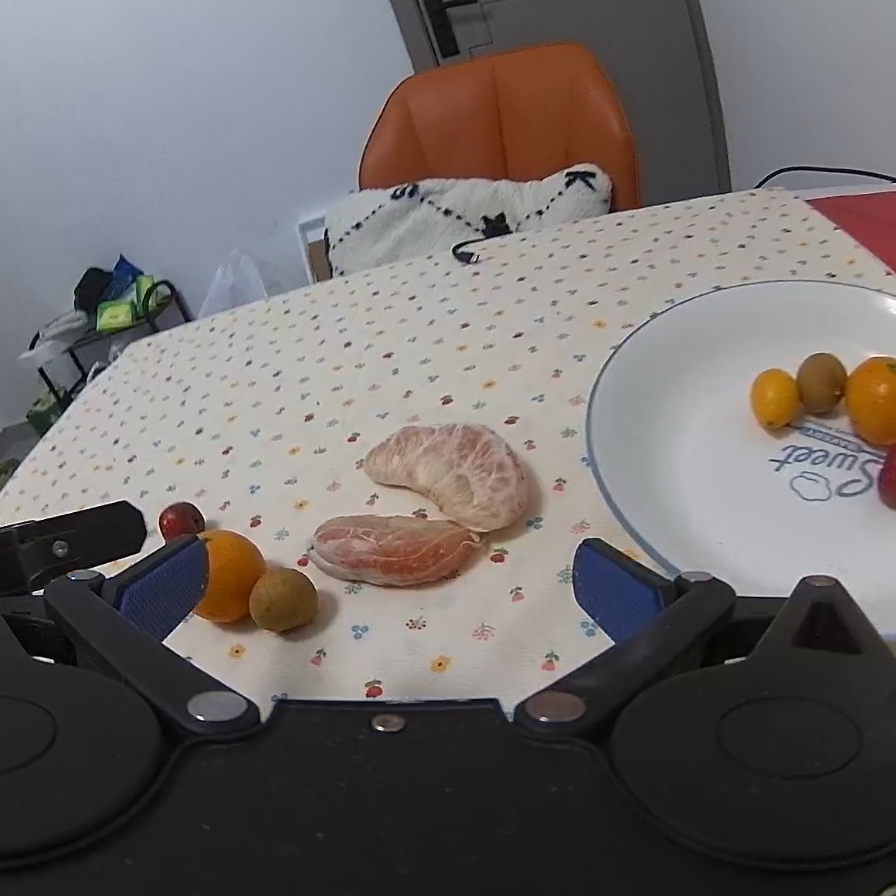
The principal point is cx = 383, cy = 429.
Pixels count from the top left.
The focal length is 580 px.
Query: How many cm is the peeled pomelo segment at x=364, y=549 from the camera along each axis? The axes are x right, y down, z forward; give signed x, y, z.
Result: (-0.9, 5.8, 22.4)
